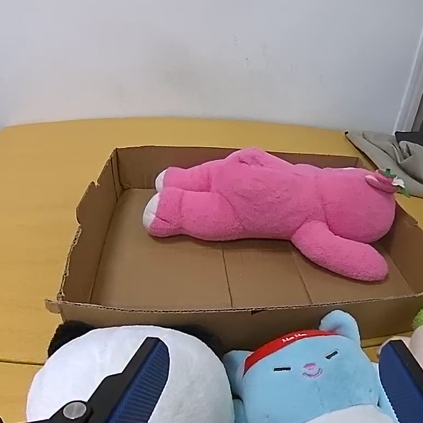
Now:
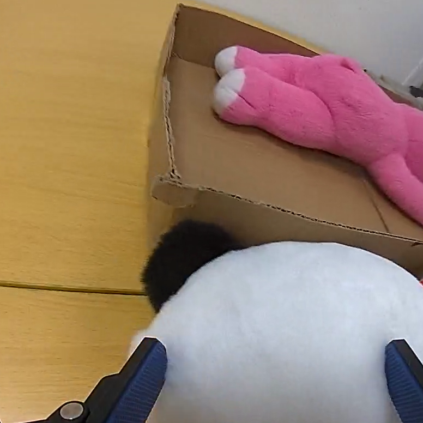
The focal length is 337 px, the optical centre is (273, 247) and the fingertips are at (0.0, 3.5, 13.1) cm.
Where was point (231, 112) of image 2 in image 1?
[153, 230]
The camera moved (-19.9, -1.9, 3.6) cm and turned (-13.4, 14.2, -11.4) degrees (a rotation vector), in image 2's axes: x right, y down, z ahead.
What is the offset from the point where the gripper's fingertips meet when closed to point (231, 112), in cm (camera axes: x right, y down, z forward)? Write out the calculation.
Match in image 1: (153, 230)
Lens distortion: large, but it mostly cancels out here
Without the rotation = (153, 230) rotated by (13.4, -14.2, 11.4) degrees = (54, 103)
Parallax in x = 54 - 231 = -177 px
Pixels from centre = 54 - 273 = -219 px
Depth = (focal length · move right - pixels from centre · move ahead) / parallax = (337 · (-19.9) - (-219) · 3.6) / (-177) = (-6706.3 - (-788.4)) / (-177) = -5917.9 / (-177) = 33.4 cm
Right of the camera ≈ -4.4 cm
Down from the camera ≈ -14.3 cm
Offset = (right, down, depth) - fingertips = (-4.4, -14.3, 33.4) - (0.0, 3.5, 13.1) = (-4.4, -17.8, 20.3) cm
Between the fingers? no
